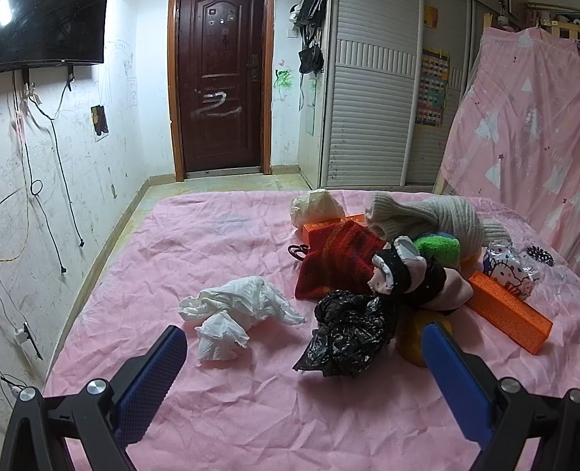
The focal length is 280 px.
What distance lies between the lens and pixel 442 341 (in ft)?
0.287

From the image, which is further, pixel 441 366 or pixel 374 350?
pixel 374 350

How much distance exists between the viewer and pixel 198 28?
190.9 cm

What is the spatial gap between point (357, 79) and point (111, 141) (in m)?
1.763

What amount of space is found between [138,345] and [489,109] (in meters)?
1.855

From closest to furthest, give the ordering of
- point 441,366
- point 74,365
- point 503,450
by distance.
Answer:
point 503,450, point 441,366, point 74,365

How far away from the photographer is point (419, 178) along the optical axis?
7.729 feet

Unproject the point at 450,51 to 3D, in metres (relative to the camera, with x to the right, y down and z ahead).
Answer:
(1.343, -1.603, 1.753)

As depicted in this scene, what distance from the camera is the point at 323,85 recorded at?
5.828ft

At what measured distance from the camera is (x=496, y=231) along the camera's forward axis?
8.69 inches

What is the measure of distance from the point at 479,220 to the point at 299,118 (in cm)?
240.3

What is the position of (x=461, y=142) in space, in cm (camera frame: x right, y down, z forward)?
(106.0, -59.8, 146.9)

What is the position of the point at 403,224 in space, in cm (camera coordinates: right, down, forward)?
(9.8, -1.0, 23.2)

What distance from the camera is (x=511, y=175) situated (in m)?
1.146

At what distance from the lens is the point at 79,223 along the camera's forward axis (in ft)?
3.826

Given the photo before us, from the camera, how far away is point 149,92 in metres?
2.031

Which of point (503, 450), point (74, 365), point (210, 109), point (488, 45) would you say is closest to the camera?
point (503, 450)

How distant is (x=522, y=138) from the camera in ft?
3.485

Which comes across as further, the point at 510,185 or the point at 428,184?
the point at 428,184

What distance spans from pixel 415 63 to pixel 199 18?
1.855 metres

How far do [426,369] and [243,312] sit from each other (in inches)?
5.10

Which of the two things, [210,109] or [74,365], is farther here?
[210,109]

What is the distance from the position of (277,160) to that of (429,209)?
2.530 meters
